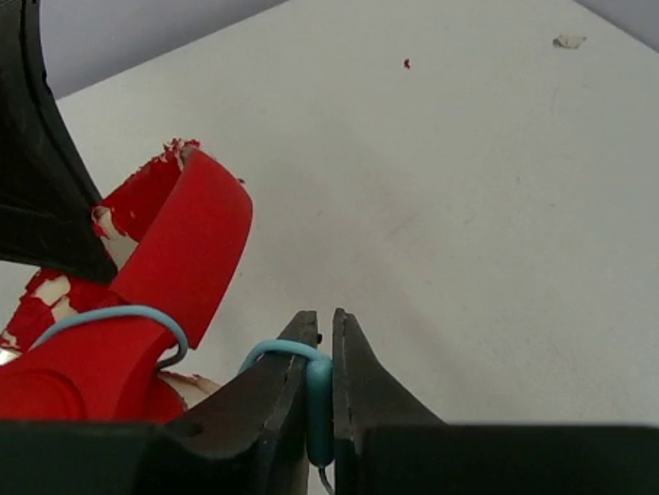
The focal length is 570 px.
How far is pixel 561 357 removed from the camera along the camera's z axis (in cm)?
36.4

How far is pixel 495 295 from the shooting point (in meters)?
0.40

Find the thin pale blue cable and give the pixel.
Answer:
[321,408]

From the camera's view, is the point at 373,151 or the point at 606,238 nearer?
the point at 606,238

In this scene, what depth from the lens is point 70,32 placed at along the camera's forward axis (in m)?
0.63

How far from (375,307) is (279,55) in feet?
1.11

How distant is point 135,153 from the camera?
56.6cm

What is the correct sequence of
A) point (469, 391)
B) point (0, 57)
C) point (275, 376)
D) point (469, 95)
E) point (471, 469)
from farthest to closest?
point (469, 95) → point (469, 391) → point (0, 57) → point (275, 376) → point (471, 469)

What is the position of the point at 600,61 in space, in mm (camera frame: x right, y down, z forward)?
(255, -175, 528)

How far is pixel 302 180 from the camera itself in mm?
503

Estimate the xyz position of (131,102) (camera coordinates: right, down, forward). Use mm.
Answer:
(-211, -155, 617)

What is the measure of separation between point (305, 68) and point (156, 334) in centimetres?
51.0

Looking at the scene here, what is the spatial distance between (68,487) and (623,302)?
0.41 m

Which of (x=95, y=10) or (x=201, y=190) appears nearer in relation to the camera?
(x=201, y=190)

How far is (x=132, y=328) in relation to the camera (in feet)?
0.43

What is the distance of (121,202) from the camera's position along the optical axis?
0.22 meters

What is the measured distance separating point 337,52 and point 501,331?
36.2 centimetres

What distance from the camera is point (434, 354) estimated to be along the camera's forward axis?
382 mm
